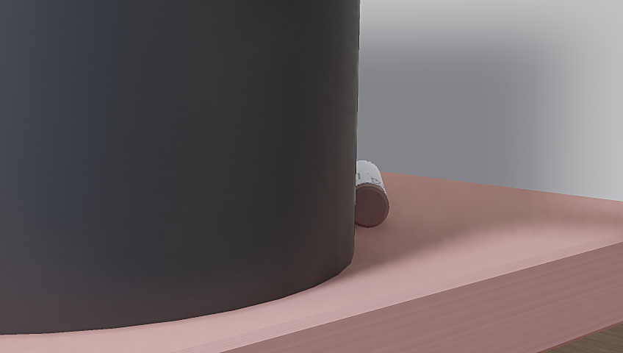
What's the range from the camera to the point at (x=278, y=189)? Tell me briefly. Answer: Close to 25.2 cm.
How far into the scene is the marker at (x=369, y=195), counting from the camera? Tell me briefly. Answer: Roughly 34.6 cm from the viewpoint.
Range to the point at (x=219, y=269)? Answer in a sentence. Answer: It's roughly 24.4 cm from the lens.
